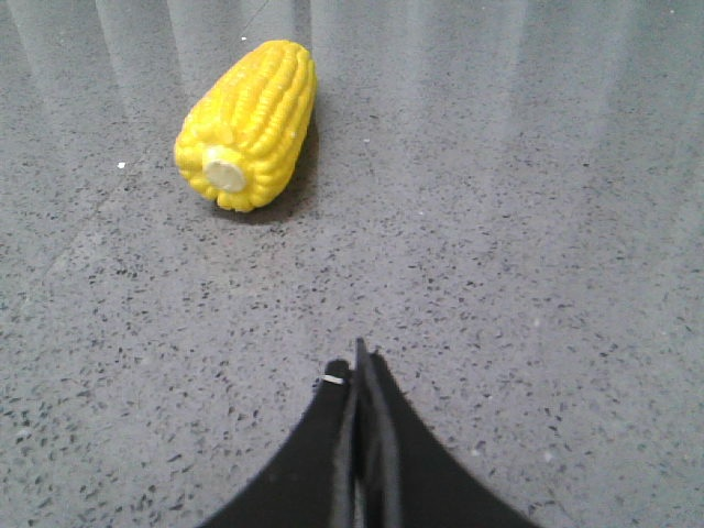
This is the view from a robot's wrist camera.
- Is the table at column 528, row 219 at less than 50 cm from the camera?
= yes
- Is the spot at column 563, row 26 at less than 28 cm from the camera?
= no
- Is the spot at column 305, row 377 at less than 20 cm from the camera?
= yes
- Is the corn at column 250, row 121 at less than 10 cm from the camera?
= no
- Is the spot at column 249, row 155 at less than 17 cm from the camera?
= no
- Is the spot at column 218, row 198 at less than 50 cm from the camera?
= yes
